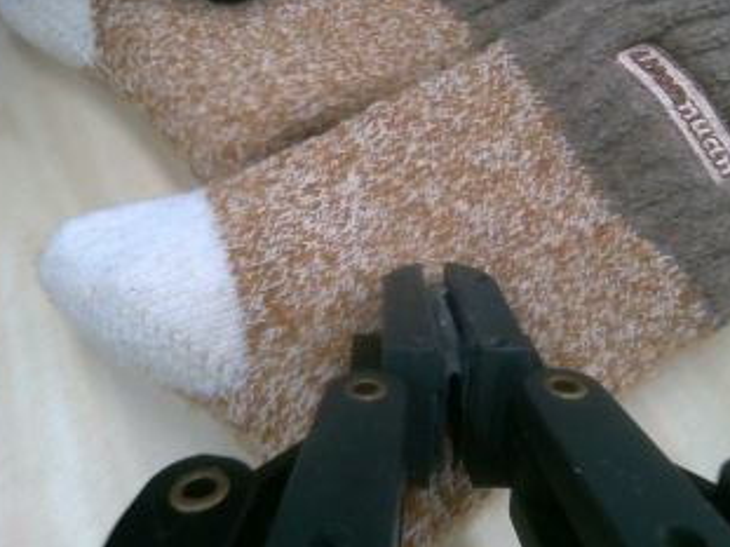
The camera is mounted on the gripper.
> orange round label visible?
No
> Estimate how far from the lens the point at column 12, row 463 is.
About 118mm
> What's the camera's distance to the point at column 264, row 278?
About 97mm
